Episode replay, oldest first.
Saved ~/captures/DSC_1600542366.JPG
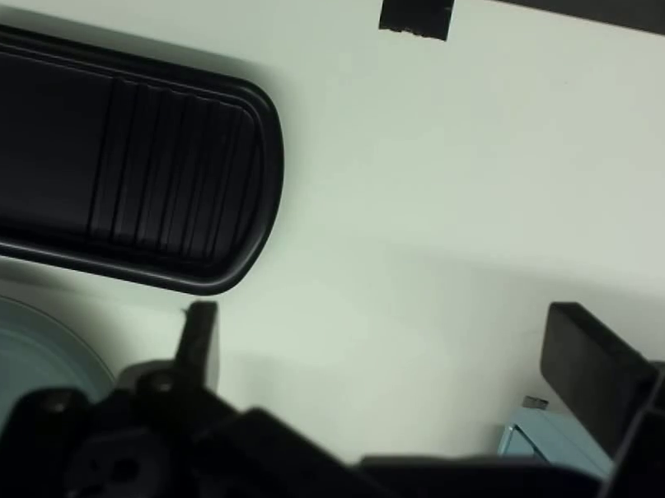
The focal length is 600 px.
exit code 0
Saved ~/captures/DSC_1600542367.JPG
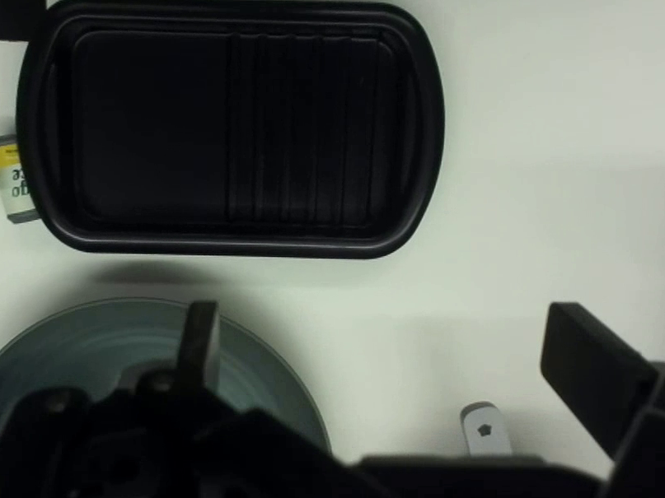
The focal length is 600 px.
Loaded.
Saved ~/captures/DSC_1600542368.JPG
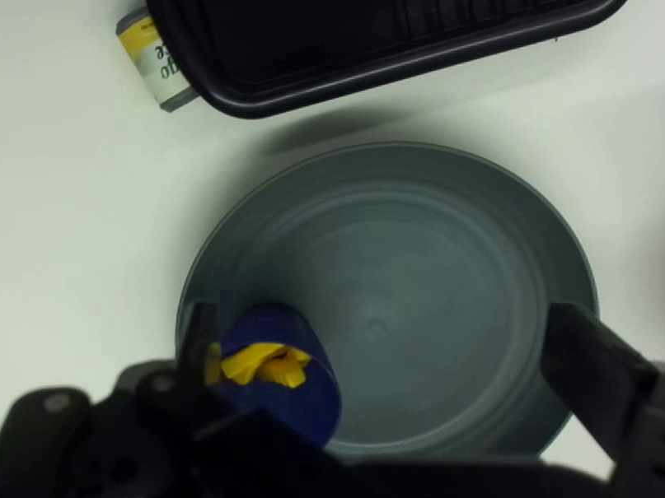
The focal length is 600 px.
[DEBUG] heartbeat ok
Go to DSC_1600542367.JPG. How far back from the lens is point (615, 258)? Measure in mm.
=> Approximately 431mm
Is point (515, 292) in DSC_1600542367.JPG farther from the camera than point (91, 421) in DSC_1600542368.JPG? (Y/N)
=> Y
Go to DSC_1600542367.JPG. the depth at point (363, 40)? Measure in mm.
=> Approximately 381mm
